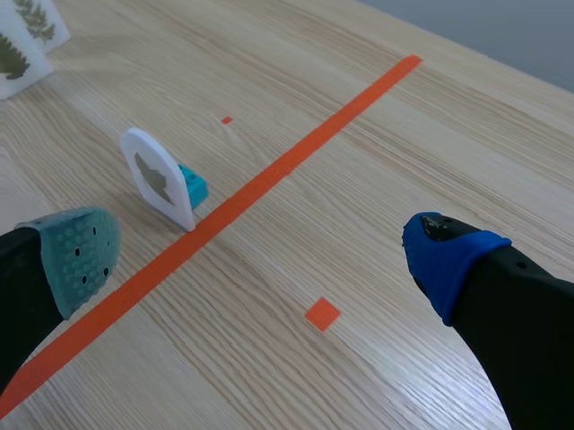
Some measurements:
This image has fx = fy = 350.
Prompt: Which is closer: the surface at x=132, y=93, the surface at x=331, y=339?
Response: the surface at x=331, y=339

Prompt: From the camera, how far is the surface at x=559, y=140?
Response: 35.4 centimetres

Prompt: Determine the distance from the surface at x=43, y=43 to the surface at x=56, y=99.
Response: 9.7 centimetres

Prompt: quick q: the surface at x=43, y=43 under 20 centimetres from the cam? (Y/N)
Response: N

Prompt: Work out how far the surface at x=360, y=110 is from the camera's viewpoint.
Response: 37.1 centimetres

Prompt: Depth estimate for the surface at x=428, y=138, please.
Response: 35.2 centimetres

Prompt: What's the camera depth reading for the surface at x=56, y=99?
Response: 37.0 centimetres

